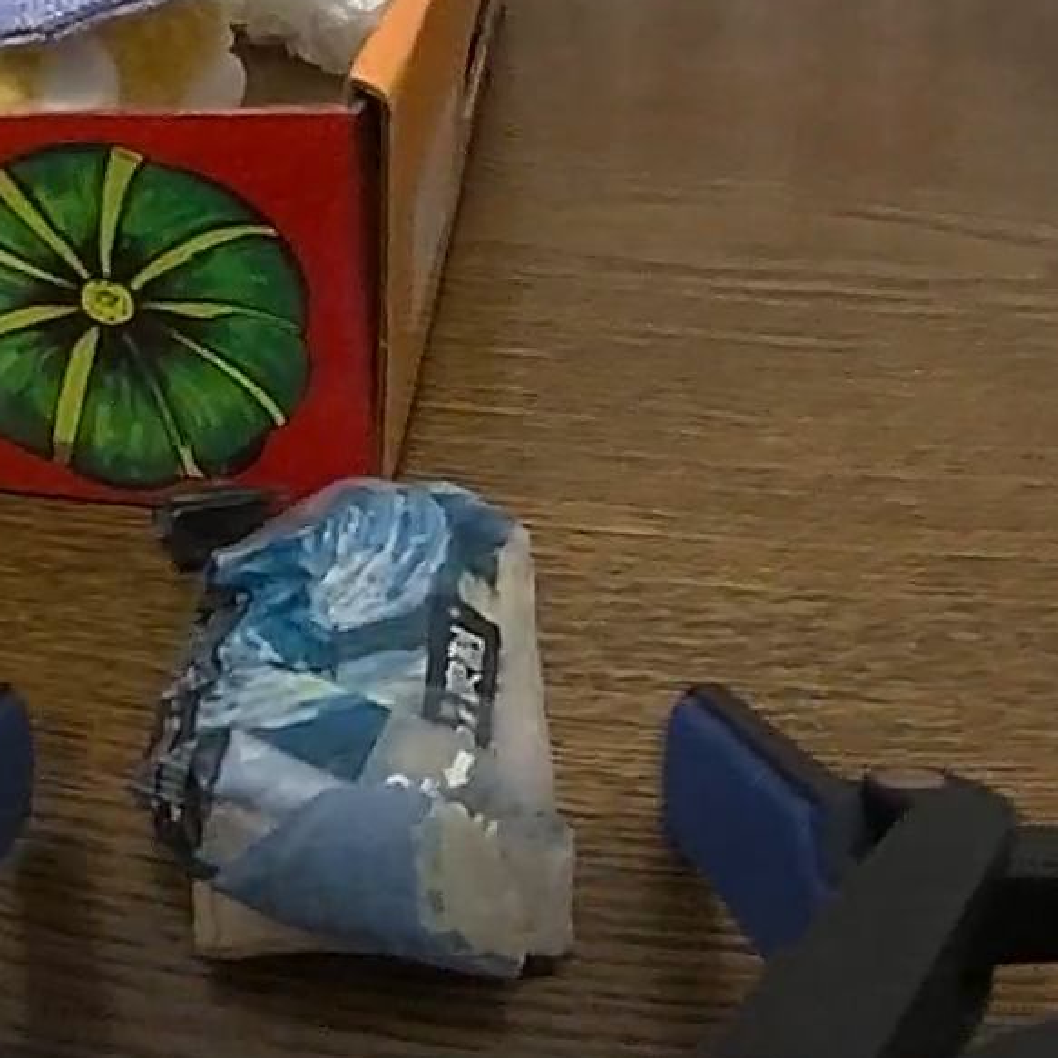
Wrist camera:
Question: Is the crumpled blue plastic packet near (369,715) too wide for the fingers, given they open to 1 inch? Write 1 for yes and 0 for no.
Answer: 1

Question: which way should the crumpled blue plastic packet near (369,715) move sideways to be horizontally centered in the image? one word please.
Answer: Right.

